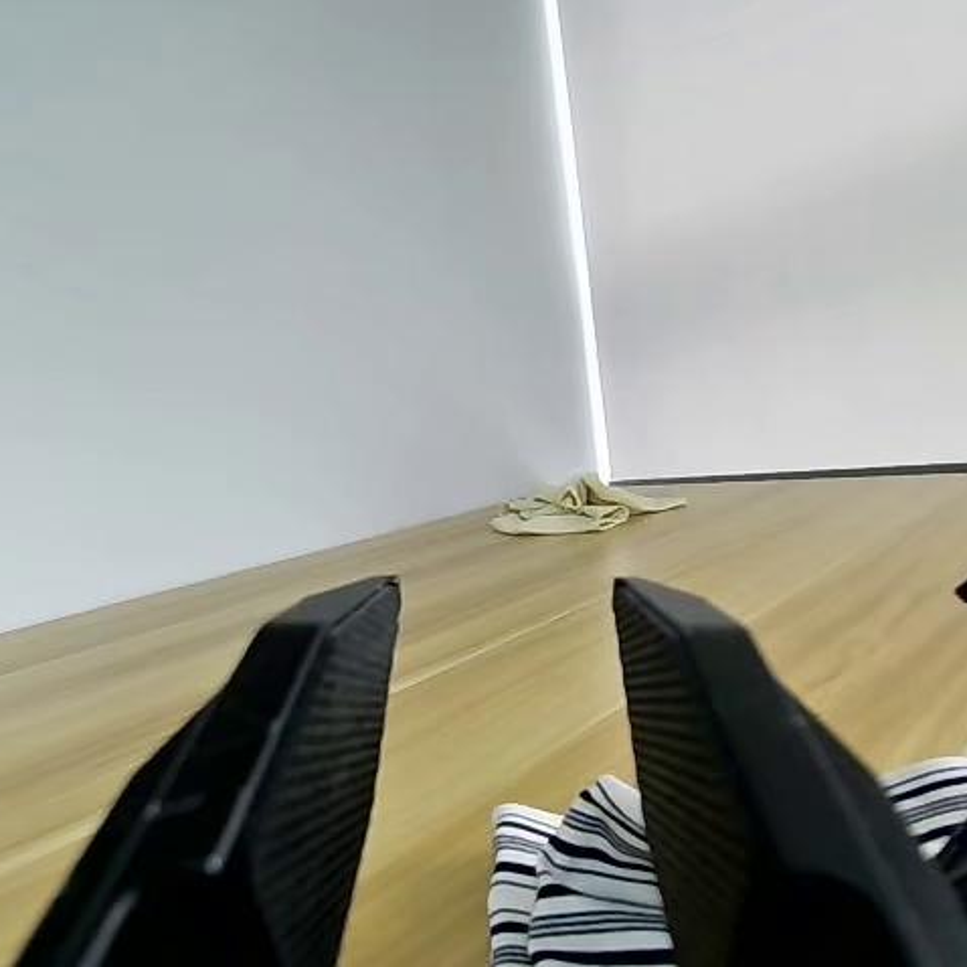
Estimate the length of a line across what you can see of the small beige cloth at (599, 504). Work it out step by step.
Physical size ≈ 23.4 cm
Edge pixels: (506, 504), (684, 504)
Size in pixels = 684 - 506 = 178 px
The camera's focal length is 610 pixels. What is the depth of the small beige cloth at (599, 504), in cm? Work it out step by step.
Distance from the camera = focal length × physical size / size in pixels = 610 × 23.4 / 178 = 80.2 cm
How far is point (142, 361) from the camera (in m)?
0.63
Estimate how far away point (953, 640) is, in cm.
32.5
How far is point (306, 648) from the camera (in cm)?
6.8
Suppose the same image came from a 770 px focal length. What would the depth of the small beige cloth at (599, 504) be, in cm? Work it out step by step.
Distance from the camera = focal length × physical size / size in pixels = 770 × 23.4 / 178 = 101.2 cm
